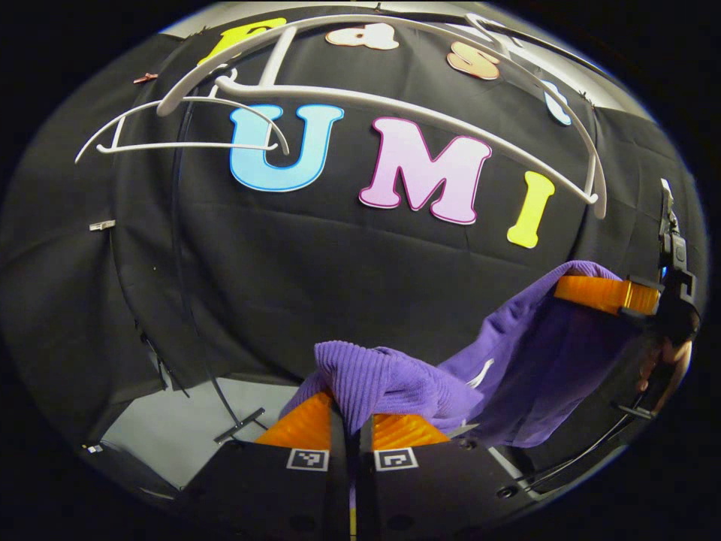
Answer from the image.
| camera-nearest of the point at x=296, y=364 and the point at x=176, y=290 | The point at x=176, y=290. |
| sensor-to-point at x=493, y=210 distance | 601 mm. |
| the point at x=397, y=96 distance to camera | 473 mm. |
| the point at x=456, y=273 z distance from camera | 687 mm. |
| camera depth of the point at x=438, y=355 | 849 mm. |
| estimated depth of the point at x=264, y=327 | 738 mm. |
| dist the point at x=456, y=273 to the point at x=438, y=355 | 396 mm. |
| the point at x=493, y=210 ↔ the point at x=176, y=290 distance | 1077 mm. |
